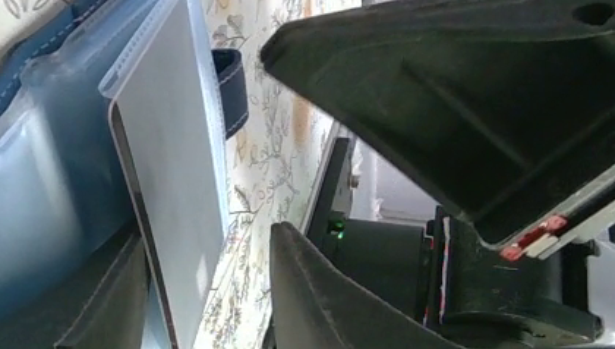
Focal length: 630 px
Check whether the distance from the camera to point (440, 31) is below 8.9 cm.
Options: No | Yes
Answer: No
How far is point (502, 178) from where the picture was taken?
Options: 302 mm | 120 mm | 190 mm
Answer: 190 mm
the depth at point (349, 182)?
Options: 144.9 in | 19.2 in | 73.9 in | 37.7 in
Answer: 19.2 in
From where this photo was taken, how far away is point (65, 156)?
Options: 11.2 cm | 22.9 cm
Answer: 11.2 cm
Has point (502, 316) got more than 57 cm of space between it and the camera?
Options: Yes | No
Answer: No
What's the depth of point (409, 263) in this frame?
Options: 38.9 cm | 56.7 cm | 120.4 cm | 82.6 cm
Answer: 38.9 cm
